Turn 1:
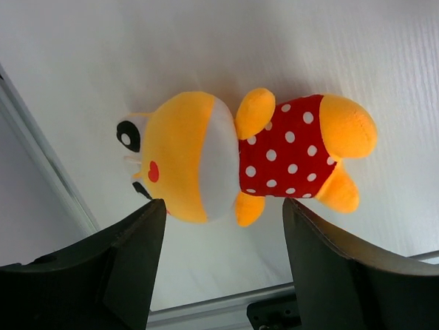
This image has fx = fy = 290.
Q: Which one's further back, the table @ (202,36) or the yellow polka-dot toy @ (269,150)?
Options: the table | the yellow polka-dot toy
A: the table
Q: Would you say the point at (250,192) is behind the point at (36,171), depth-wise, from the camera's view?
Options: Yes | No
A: No
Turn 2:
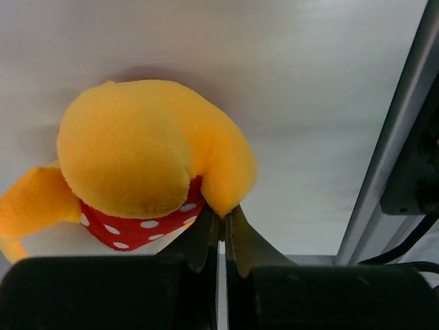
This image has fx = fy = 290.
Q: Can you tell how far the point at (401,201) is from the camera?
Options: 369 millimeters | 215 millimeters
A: 215 millimeters
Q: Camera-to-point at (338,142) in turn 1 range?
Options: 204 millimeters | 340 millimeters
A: 204 millimeters
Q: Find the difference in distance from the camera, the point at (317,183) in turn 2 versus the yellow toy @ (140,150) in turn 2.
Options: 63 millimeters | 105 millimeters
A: 105 millimeters
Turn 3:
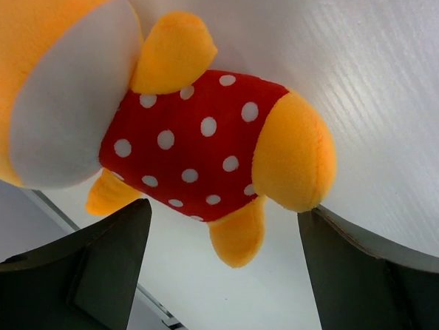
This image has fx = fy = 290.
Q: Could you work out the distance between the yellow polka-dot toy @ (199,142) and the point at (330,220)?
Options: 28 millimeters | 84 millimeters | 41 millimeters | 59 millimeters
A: 59 millimeters
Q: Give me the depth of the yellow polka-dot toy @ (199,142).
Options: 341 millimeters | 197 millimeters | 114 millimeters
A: 114 millimeters
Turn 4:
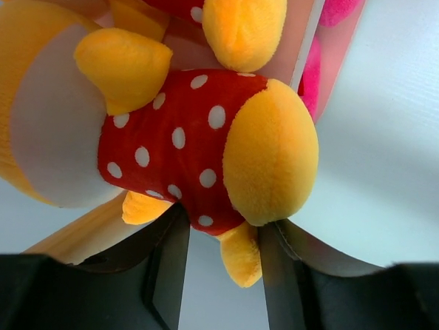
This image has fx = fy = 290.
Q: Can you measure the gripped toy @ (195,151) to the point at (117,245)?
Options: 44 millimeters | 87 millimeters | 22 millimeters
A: 44 millimeters
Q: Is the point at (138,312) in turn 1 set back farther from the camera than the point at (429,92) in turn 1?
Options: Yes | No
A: No
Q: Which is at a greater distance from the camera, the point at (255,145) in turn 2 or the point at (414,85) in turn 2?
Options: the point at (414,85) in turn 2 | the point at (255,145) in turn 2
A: the point at (255,145) in turn 2
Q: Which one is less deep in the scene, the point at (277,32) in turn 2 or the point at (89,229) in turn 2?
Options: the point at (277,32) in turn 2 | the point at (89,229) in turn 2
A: the point at (277,32) in turn 2
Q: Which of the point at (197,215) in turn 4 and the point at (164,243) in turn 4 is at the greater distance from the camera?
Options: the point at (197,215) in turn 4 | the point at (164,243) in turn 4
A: the point at (197,215) in turn 4
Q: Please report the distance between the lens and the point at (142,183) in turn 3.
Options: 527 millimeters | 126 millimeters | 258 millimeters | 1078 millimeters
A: 126 millimeters
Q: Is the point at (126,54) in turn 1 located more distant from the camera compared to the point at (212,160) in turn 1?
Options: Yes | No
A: Yes
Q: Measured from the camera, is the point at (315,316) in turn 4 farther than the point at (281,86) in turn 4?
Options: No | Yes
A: No
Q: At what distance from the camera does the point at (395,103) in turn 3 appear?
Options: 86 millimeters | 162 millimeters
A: 162 millimeters
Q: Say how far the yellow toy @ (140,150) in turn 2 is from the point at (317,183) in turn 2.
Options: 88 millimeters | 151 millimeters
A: 151 millimeters
